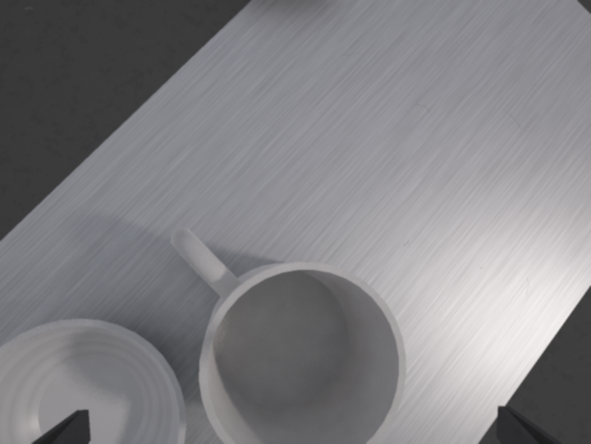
<question>Distance the end effector must still advance to come level with the surface at <225, 367> (centimeters)? Digits only.</question>
<answer>12.3</answer>
<question>Which side would I find the bowl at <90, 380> on relative to my fingers, left or right?</question>
<answer>left</answer>
<question>Which do the jaws come closer to, the surface at <302, 312> or the surface at <6, 291>?</question>
<answer>surface at <302, 312></answer>
<question>How far forward must the end effector still travel before its fingertips come level with the mug (centimeters)? Digits only.</question>
<answer>13.0</answer>
